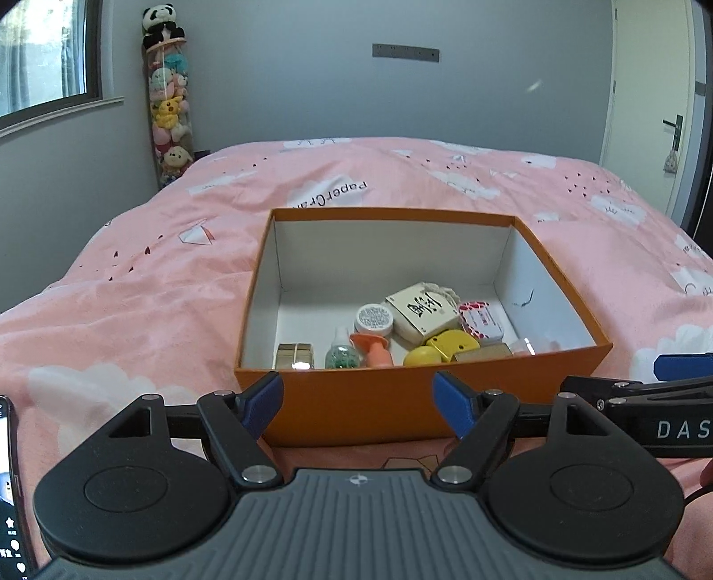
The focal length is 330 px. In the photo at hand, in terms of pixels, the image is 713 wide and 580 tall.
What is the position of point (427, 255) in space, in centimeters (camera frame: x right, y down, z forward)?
(8.5, -5.1, 40.2)

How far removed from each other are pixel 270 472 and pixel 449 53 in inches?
90.40

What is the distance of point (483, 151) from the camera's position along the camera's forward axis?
1157 mm

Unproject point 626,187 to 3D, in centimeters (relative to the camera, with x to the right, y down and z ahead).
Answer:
(97.3, -39.8, 86.1)

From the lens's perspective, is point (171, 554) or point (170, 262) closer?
point (171, 554)

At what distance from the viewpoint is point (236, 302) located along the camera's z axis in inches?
12.38

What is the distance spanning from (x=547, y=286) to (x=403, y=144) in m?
0.984

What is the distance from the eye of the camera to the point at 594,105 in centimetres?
171.9

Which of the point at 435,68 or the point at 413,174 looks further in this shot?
the point at 435,68

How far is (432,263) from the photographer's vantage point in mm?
411

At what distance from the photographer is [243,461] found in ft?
0.210

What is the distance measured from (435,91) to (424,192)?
5.328 feet

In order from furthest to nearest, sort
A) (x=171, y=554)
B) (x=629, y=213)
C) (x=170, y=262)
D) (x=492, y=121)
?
1. (x=492, y=121)
2. (x=629, y=213)
3. (x=170, y=262)
4. (x=171, y=554)

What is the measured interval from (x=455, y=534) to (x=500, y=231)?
396 millimetres

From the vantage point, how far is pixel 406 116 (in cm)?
187.2

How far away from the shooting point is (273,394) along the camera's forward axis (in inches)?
4.77

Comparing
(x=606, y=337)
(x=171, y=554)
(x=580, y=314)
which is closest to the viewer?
(x=171, y=554)

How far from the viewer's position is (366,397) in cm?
21.7

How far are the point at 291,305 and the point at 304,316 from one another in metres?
0.026

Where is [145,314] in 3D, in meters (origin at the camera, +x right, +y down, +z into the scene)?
(-0.188, 0.016, 0.251)

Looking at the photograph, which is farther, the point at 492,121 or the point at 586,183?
the point at 492,121

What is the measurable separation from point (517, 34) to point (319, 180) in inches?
81.55

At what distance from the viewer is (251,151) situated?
1011 millimetres
